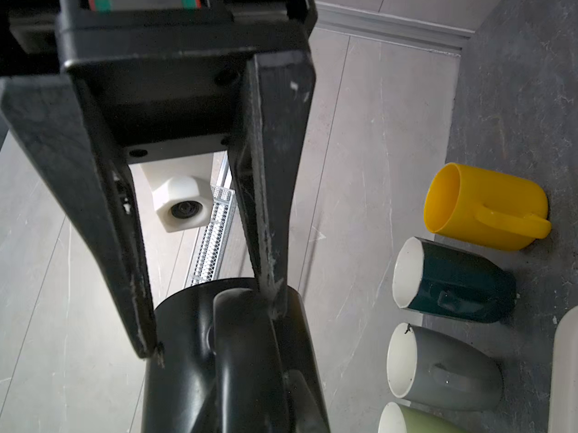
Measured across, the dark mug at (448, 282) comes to 7.3 cm.
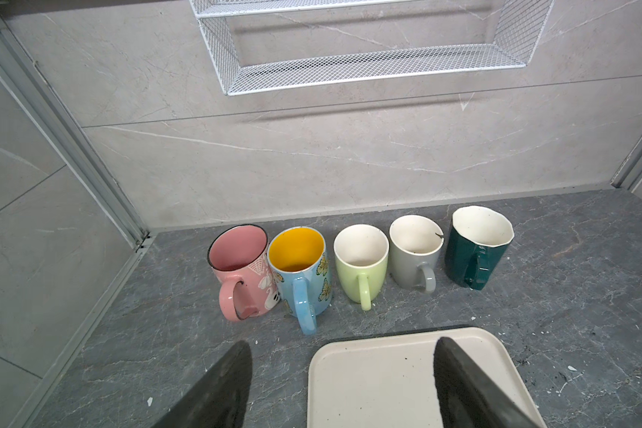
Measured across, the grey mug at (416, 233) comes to 6.8 cm.
